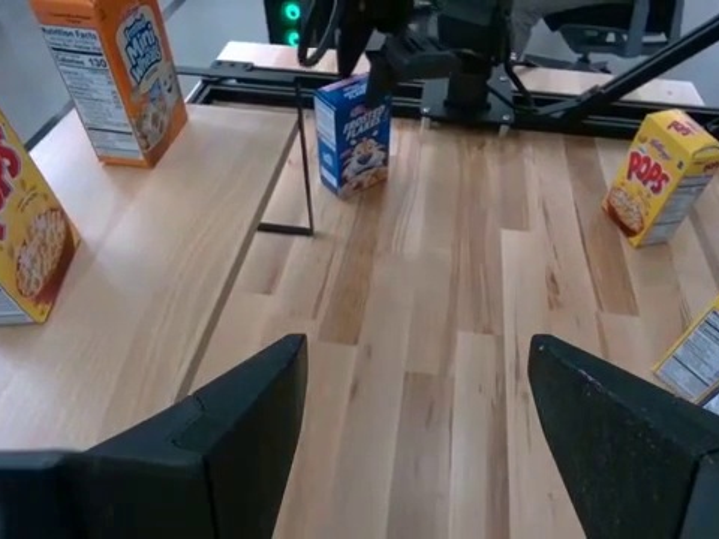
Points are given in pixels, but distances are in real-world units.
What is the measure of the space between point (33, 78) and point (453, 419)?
2.915 meters

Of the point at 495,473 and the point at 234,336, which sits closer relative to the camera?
the point at 495,473

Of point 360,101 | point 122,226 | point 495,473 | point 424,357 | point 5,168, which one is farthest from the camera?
point 360,101

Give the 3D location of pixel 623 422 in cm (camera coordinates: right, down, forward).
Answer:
(3.9, 2.3, 7.0)

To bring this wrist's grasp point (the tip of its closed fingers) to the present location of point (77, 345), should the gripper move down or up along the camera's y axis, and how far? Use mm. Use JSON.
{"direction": "down", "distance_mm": 22}

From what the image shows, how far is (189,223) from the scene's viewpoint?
336 millimetres

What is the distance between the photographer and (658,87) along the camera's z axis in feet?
2.382

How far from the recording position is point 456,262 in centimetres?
50.7

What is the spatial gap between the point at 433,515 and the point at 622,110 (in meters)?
0.605

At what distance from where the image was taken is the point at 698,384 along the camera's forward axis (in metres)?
0.379

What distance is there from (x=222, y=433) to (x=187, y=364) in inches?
8.54

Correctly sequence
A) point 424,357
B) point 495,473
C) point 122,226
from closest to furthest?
point 122,226 < point 495,473 < point 424,357

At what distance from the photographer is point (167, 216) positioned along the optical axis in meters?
0.341

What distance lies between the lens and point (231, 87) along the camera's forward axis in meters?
0.706

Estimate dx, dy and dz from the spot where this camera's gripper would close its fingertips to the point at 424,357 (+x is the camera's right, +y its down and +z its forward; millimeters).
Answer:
(44, 59, 325)

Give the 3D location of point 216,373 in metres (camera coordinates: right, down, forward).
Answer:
(-0.124, 0.091, 0.426)

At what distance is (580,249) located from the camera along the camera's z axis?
0.518 meters

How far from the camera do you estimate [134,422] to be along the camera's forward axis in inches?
9.58

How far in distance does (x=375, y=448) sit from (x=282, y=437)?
315 mm

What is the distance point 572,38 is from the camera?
77.67 inches

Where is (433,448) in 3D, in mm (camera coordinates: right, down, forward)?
(59, 142, 380)

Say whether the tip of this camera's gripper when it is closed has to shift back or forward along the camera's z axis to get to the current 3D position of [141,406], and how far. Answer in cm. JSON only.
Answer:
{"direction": "forward", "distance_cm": 14.0}

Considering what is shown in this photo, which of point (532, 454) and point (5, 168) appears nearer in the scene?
point (5, 168)

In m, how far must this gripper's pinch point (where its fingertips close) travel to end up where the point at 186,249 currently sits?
0.249

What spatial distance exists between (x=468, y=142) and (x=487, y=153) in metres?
0.032

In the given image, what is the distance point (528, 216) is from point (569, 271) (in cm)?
8.7
